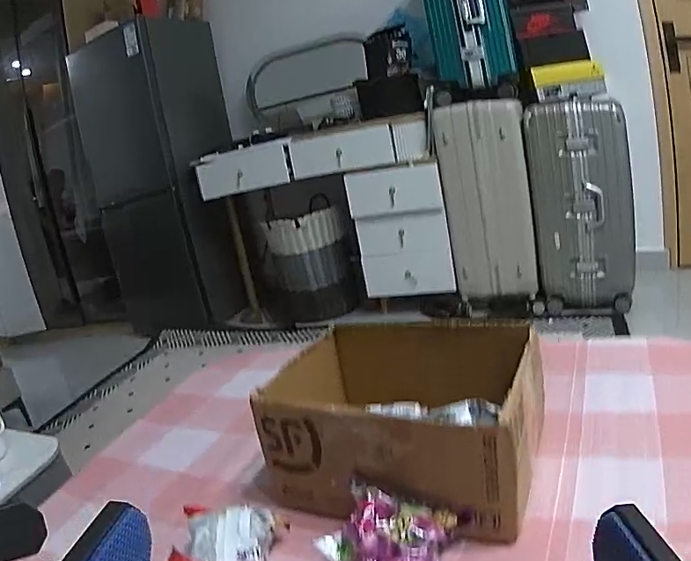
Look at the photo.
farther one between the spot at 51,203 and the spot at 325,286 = spot at 51,203
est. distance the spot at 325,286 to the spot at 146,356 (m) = 1.01
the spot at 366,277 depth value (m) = 2.39
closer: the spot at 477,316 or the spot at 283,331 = spot at 477,316
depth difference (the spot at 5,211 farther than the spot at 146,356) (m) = 0.56
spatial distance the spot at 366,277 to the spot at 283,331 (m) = 0.49
